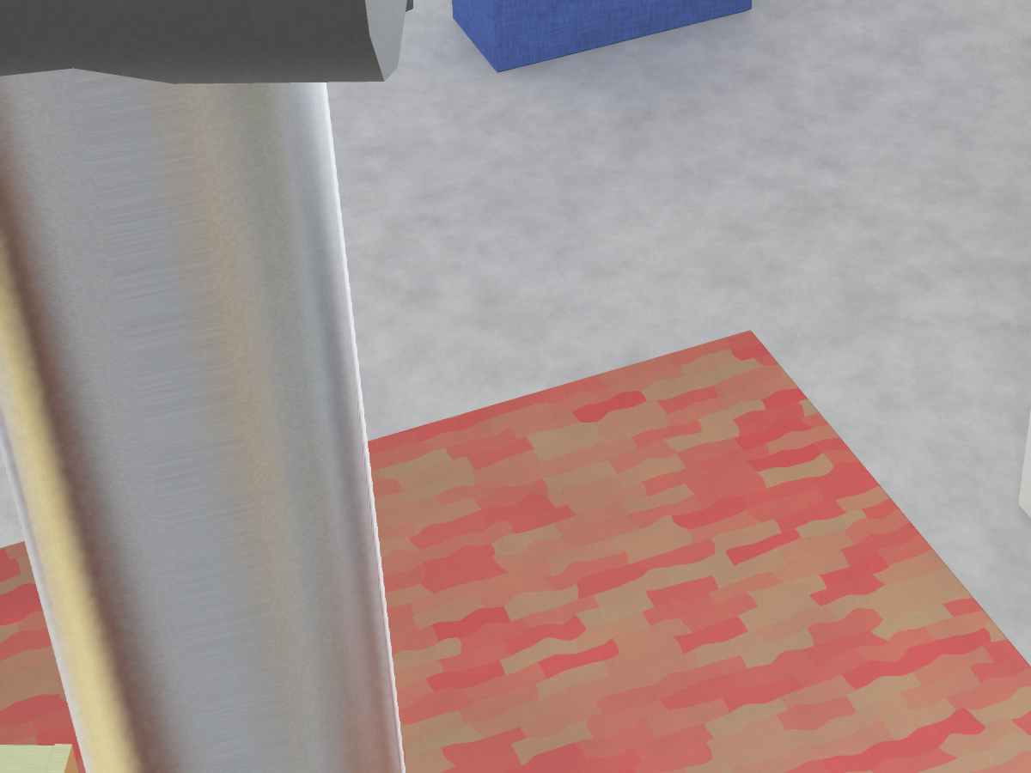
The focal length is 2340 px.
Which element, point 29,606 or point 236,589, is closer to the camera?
point 236,589

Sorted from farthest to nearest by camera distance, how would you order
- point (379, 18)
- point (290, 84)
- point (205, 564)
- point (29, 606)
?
1. point (29, 606)
2. point (205, 564)
3. point (290, 84)
4. point (379, 18)

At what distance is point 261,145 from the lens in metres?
0.44

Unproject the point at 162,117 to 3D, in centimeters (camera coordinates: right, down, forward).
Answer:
(-6.4, -4.9, 42.4)

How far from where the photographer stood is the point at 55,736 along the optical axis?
121.9cm

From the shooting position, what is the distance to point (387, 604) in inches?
50.68

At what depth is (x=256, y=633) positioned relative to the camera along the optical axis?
521 mm

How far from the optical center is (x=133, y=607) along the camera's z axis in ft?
1.68

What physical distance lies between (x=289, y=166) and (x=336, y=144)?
289.3 centimetres

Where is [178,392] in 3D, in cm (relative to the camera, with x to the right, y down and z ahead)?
(-6.8, 0.1, 46.9)

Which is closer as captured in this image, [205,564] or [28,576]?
[205,564]

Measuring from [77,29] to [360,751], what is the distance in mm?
234

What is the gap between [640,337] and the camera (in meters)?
2.95

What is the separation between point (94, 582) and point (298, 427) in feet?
0.20

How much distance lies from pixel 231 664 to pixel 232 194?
0.13 m

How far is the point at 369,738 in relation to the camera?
1.889 ft

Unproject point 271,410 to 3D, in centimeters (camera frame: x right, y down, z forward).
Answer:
(-5.0, 0.5, 48.3)

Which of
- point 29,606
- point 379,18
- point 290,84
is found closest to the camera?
point 379,18

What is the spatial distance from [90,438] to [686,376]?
0.97 metres

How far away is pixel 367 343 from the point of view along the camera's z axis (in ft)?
9.71

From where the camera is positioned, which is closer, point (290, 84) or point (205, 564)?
point (290, 84)

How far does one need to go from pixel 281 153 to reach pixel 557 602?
854 mm

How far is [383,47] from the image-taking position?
41.7 cm
